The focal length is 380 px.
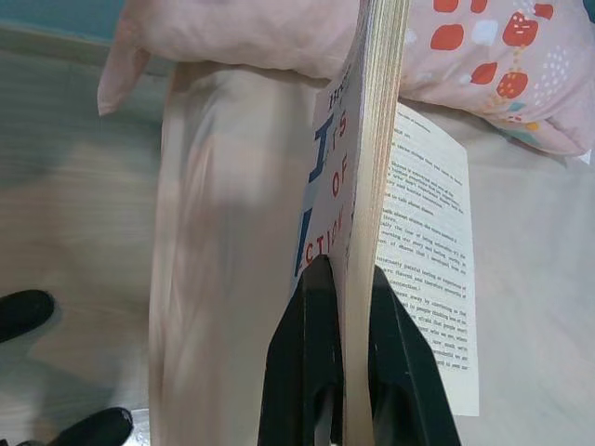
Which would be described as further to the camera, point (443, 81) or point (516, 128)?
point (516, 128)

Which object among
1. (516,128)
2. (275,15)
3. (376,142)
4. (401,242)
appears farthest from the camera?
(516,128)

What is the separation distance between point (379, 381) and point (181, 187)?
0.330 metres

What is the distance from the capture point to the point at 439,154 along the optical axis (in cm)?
22.7

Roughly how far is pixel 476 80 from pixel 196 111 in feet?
0.924

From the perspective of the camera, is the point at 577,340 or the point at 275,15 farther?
the point at 577,340

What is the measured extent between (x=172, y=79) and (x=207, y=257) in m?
0.228

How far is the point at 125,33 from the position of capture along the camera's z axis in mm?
283

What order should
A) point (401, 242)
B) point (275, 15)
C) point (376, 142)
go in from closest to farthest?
1. point (376, 142)
2. point (401, 242)
3. point (275, 15)

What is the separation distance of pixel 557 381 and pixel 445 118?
30.7cm

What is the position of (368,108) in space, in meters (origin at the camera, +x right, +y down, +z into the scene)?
(0.016, -0.026, 0.088)

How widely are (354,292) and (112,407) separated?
0.702 m

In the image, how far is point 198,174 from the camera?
32.5cm

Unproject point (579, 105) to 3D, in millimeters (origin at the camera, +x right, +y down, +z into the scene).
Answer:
(340, -140, 458)

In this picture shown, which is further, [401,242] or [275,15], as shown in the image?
[275,15]

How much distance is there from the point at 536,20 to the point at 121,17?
389 millimetres

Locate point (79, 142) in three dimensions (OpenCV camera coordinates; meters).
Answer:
(-0.504, -0.180, 0.871)

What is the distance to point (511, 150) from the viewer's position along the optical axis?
499mm

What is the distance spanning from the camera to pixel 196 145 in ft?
1.107

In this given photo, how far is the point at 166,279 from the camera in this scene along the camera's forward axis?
1.194 feet

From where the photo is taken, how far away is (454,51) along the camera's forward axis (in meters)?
0.353

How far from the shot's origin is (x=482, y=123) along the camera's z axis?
493mm

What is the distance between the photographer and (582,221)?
498mm
